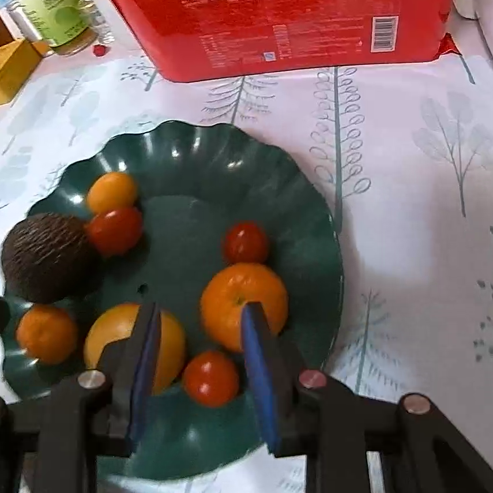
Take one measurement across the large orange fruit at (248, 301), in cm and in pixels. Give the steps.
Real span ≈ 4.6 cm
Edges: (202, 324), (284, 285)
Span in the image = √((284 − 202)² + (324 − 285)²) = 91 px
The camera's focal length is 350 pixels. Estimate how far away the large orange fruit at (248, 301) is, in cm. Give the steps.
Distance from the camera = focal length × real span / span in the image = 350 × 4.6 / 91 = 17.7 cm
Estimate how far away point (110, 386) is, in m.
0.078
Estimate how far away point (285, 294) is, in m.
0.173
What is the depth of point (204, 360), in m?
0.171
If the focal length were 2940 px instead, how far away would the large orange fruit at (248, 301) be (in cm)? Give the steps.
Distance from the camera = focal length × real span / span in the image = 2940 × 4.6 / 91 = 148.6 cm
